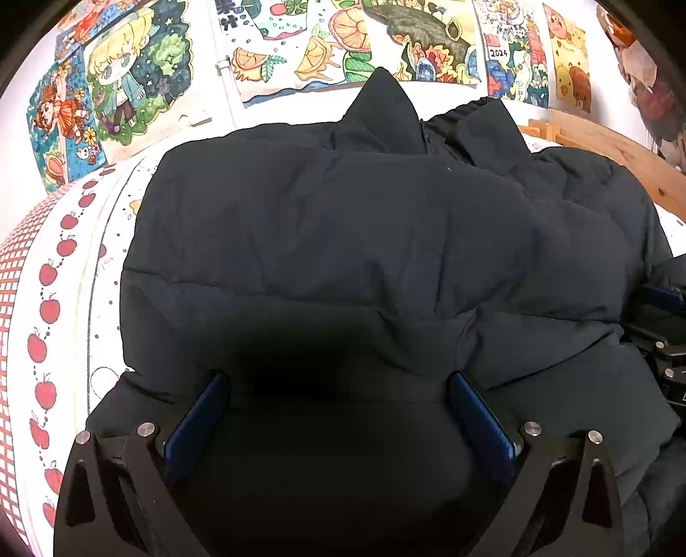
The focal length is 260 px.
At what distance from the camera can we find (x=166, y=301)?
10.7 cm

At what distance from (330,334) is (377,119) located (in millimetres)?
193

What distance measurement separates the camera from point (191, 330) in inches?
4.15

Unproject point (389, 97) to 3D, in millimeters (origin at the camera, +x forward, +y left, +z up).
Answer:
(189, -47, 184)

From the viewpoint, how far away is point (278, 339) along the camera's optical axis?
0.344 ft

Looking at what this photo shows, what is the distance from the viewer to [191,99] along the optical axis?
324mm

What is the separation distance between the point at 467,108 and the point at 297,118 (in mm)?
309

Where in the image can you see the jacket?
(343, 240)

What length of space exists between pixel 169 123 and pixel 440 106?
54.4 cm

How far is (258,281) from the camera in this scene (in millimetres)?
108

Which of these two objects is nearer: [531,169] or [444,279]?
[444,279]

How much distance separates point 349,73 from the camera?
1.176 feet

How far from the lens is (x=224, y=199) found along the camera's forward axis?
0.115 meters

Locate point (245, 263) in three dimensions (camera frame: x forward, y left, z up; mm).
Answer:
(109, 40, 15)

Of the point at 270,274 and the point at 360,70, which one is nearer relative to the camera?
the point at 270,274

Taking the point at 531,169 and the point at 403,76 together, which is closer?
the point at 531,169

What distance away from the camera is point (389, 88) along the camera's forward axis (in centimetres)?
18.7

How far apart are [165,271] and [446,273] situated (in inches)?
5.21
